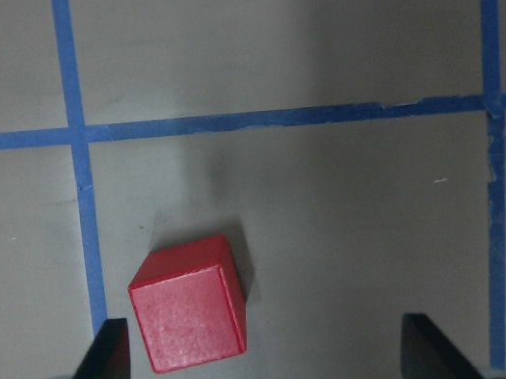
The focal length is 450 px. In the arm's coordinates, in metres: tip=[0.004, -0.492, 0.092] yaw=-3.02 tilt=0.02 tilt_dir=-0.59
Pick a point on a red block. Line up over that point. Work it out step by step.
Red block: at (184, 291)
Spot straight below the gripper: (252, 245)
Offset right in the image ≈ -0.035 m
Offset up in the image ≈ -0.010 m
Image right, in the arm's axes = (cos(yaw), sin(yaw)) = (cos(-3.02), sin(-3.02)) = (-0.993, -0.121)
Image up, in the arm's axes = (-sin(yaw), cos(yaw)) = (0.121, -0.993)
Move = offset right × image right + offset up × image up = -0.035 × (-0.993, -0.121) + (-0.010) × (0.121, -0.993) = (0.034, 0.014) m
New position = tip + move = (0.004, -0.492) + (0.034, 0.014) = (0.038, -0.478) m
Length of the move = √(0.034² + 0.014²) = 0.037 m
Already lined up (within 0.02 m)? 0.037 ≥ 0.02, so no
